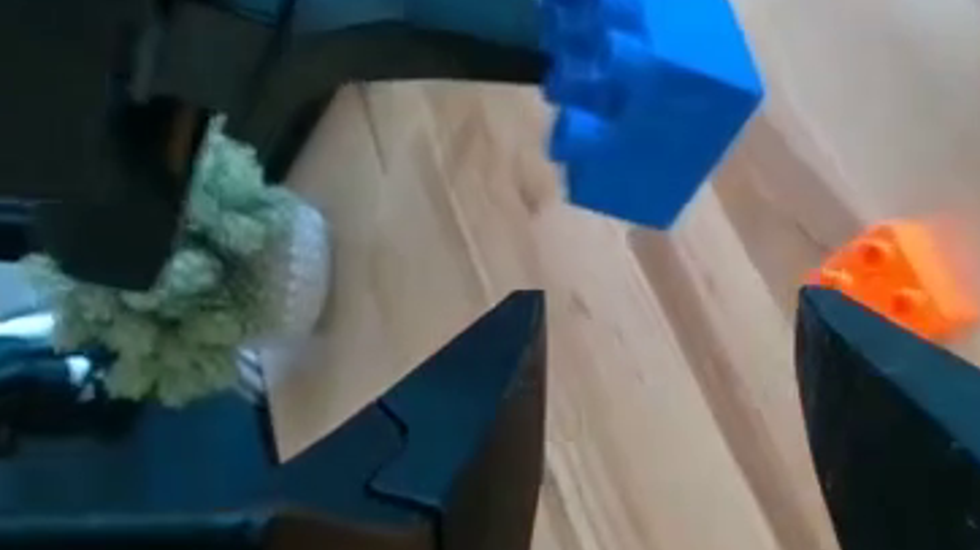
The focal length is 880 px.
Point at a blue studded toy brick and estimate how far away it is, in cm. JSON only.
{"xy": [651, 79], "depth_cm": 12.4}
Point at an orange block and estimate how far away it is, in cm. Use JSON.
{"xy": [892, 275], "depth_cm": 24.6}
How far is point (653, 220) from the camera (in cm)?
14.2
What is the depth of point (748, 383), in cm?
30.1
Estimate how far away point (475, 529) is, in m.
0.07
